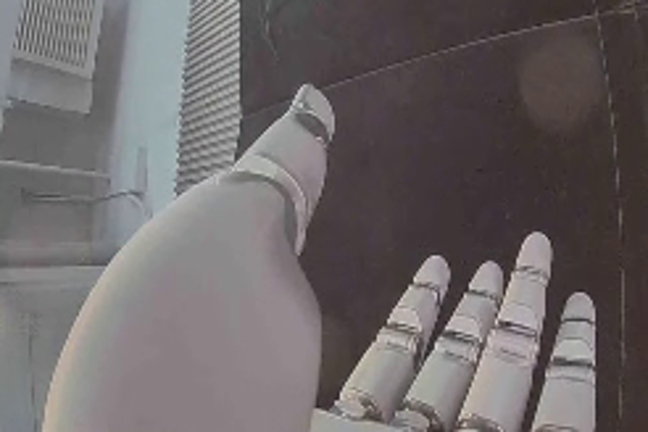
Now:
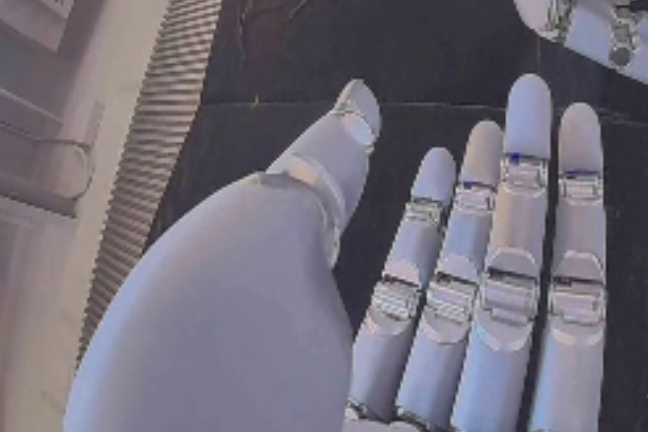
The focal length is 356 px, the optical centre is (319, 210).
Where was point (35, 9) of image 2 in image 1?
[59, 79]
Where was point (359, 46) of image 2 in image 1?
[395, 3]
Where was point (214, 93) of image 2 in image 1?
[254, 100]
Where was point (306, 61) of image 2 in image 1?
[344, 37]
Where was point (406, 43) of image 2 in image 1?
out of view
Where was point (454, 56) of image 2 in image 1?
out of view
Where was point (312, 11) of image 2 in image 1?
out of view
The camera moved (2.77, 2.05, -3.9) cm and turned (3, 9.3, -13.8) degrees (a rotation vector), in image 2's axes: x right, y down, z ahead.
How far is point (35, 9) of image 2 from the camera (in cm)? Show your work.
Match in image 1: (59, 79)
Lens distortion: too large to triangulate
Estimated depth ≈ 134.4 cm
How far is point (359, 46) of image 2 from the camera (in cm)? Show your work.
Match in image 1: (395, 3)
Lens distortion: too large to triangulate
Estimated depth ≈ 71.7 cm
